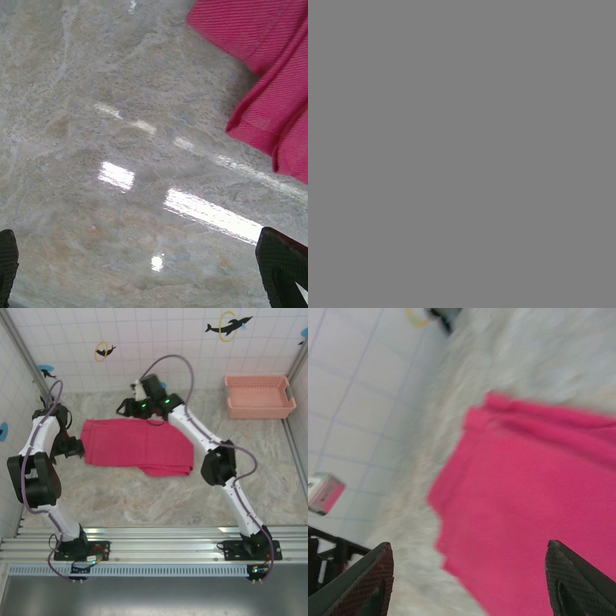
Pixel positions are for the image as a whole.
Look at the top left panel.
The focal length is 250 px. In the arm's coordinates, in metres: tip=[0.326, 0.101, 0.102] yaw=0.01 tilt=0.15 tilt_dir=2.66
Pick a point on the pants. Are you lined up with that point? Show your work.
Pants: at (287, 96)
Going straight down, the gripper lands at: (154, 150)
Gap right in the image ~ 0.078 m
Gap up in the image ~ 0.041 m
Image right, in the arm's axes = (cos(yaw), sin(yaw)) = (cos(0.01), sin(0.01)) = (1.000, 0.010)
Image up, in the arm's axes = (-sin(yaw), cos(yaw)) = (-0.010, 1.000)
Move = gap right * image right + gap up * image up = 0.078 * (1.000, 0.010) + 0.041 * (-0.010, 1.000) = (0.078, 0.042) m
New position = tip + move = (0.326, 0.101) + (0.078, 0.042) = (0.404, 0.143) m
Length of the move = sqrt(0.078**2 + 0.042**2) = 0.089 m
Lined up (within 0.02 m)? 0.089 >= 0.02, so no
